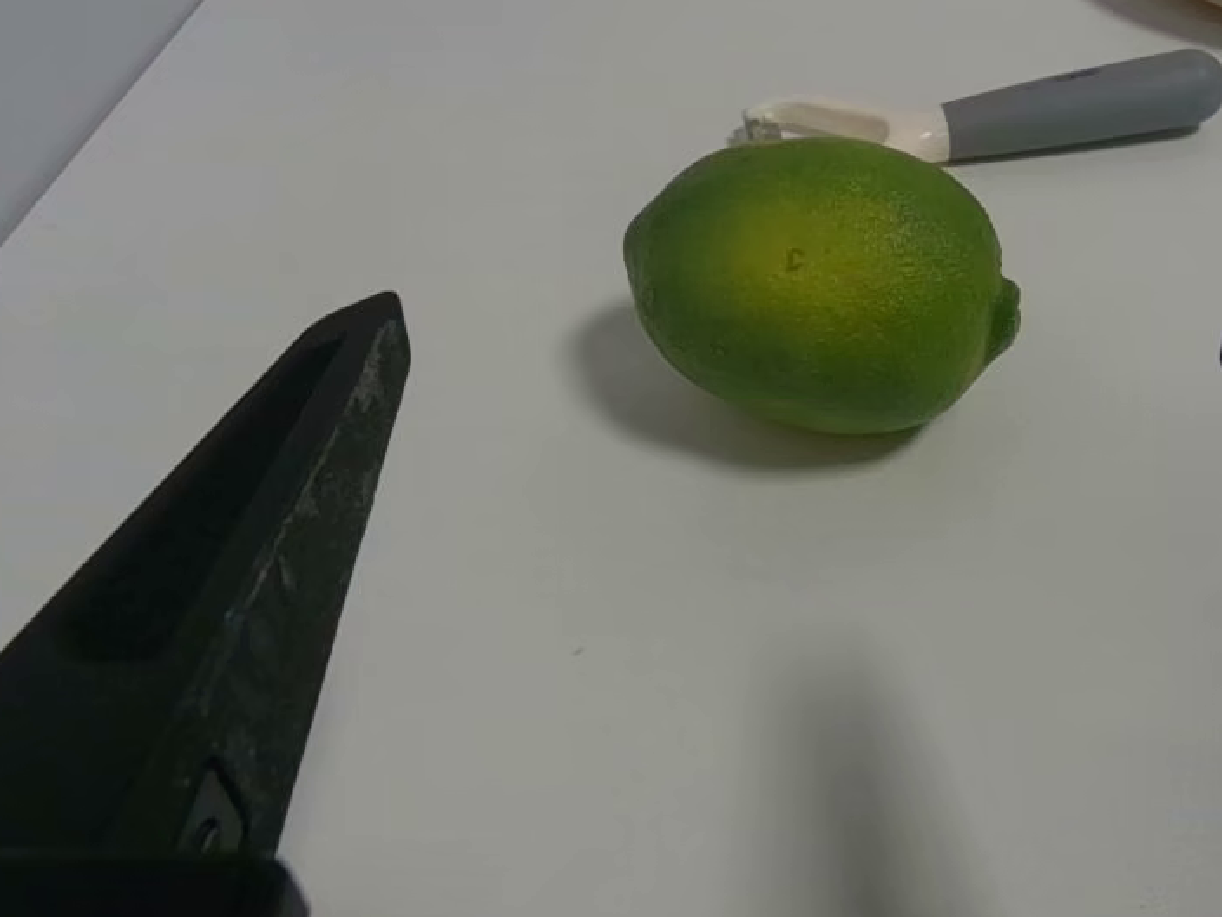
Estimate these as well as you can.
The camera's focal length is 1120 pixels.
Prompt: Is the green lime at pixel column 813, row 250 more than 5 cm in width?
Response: yes

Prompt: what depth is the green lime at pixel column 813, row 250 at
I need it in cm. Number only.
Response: 21.7

